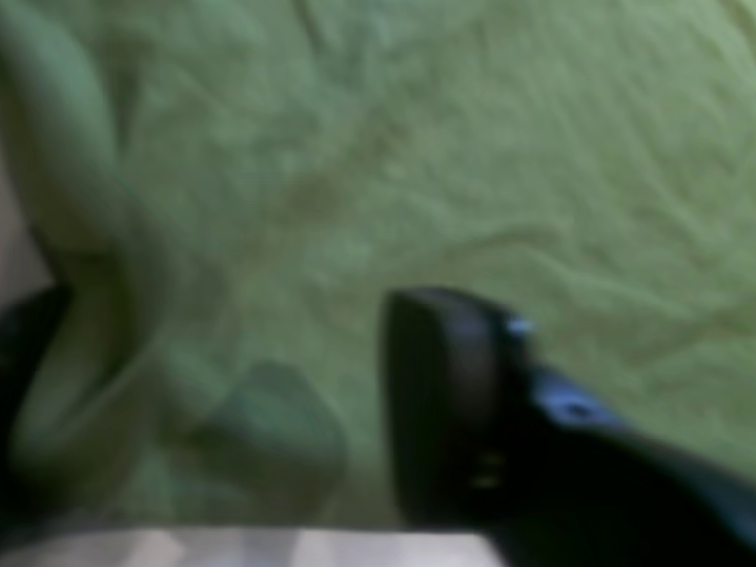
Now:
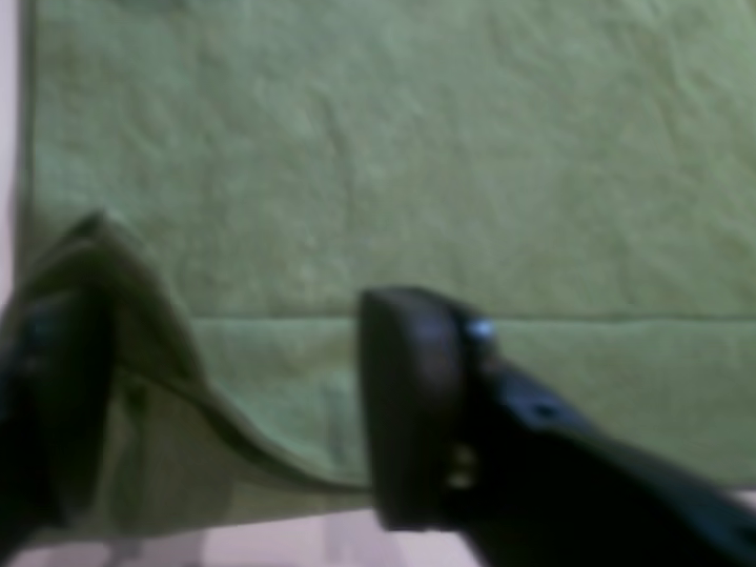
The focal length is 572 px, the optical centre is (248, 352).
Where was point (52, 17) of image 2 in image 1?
out of view
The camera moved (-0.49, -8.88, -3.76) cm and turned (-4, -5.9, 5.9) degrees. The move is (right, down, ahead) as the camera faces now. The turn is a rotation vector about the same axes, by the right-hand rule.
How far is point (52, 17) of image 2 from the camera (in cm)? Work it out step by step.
In image 1: out of view, so can't triangulate
Estimated depth ≈ 17.5 cm
